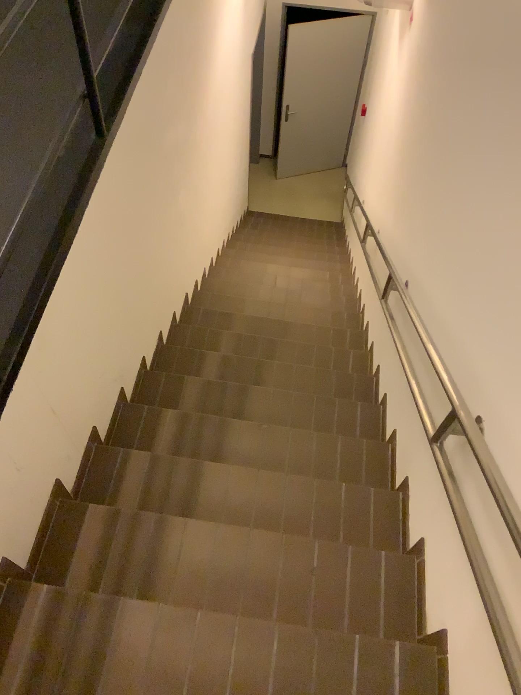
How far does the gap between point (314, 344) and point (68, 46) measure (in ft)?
6.63

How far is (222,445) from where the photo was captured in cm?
238

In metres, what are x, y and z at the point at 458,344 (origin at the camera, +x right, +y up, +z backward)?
(0.59, -0.01, -1.70)

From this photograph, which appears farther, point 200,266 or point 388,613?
point 200,266

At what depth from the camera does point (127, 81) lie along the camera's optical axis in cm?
200

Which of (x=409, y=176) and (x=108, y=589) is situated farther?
(x=409, y=176)

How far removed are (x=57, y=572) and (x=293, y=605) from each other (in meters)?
0.71

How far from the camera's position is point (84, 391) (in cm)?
197

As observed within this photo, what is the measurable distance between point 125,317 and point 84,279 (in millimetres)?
555

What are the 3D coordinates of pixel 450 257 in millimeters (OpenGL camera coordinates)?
(636, 275, -1916)

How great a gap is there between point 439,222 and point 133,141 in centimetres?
119

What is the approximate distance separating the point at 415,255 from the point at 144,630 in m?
1.80

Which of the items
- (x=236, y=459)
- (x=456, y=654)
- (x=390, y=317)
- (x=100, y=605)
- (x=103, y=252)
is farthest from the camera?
(x=390, y=317)

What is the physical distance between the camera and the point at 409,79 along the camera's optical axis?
328 centimetres

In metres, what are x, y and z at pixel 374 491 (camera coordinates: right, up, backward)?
(0.44, -0.58, -2.20)

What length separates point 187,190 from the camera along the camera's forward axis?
330 cm

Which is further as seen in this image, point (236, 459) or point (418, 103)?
point (418, 103)

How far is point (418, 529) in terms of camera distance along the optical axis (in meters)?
1.83

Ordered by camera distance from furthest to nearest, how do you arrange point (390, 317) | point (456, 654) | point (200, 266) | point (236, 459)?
point (200, 266), point (390, 317), point (236, 459), point (456, 654)

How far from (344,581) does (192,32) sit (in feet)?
8.58

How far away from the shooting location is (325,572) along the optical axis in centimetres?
177

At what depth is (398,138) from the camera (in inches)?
132

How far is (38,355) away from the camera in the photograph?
1.58 metres
